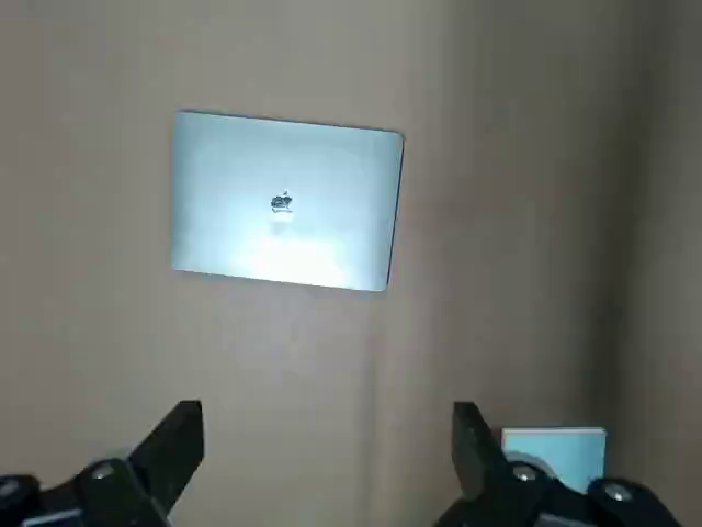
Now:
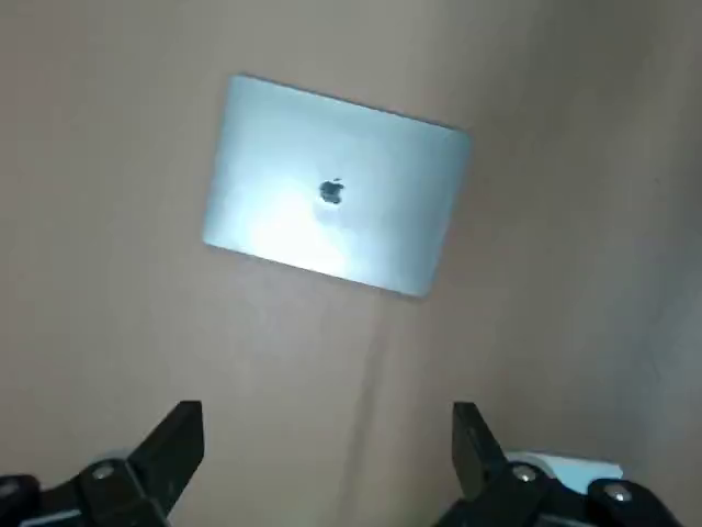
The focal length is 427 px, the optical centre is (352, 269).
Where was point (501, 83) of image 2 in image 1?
[423, 82]
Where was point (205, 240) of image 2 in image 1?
[173, 266]
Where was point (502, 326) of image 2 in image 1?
[464, 308]
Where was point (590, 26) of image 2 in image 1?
[496, 18]
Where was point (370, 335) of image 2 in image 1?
[340, 335]
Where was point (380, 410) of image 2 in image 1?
[361, 405]
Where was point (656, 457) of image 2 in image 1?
[637, 415]
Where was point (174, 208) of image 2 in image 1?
[142, 241]
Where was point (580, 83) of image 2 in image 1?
[497, 71]
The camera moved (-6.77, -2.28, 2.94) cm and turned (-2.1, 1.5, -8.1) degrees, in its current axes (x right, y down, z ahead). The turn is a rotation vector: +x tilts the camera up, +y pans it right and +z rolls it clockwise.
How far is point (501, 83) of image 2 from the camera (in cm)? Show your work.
Match in image 1: (423, 82)
Lens distortion: small
Corrected for the turn = (423, 82) rotated by (2.1, -1.5, 8.1) degrees = (440, 75)
Shift in x = 440 − 501 = -61 px
Pixels from centre = 440 − 352 = 88 px
Depth = (focal length × move right − pixels from centre × move ahead) ÷ shift = (427 × (-6.77) − 88 × 2.94) ÷ (-61) = (-2890.79 − 258.72) ÷ (-61) = -3149.51 ÷ (-61) = 51.6 cm
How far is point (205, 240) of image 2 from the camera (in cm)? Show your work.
Match in image 1: (173, 266)
Lens distortion: small
Corrected for the turn = (173, 266) rotated by (2.1, -1.5, 8.1) degrees = (163, 224)
Shift in x = 163 − 205 = -42 px
Pixels from centre = 163 − 352 = -189 px
Depth = (focal length × move right − pixels from centre × move ahead) ÷ shift = (427 × (-6.77) − (-189) × 2.94) ÷ (-42) = (-2890.79 − (-555.66)) ÷ (-42) = -2335.13 ÷ (-42) = 55.6 cm
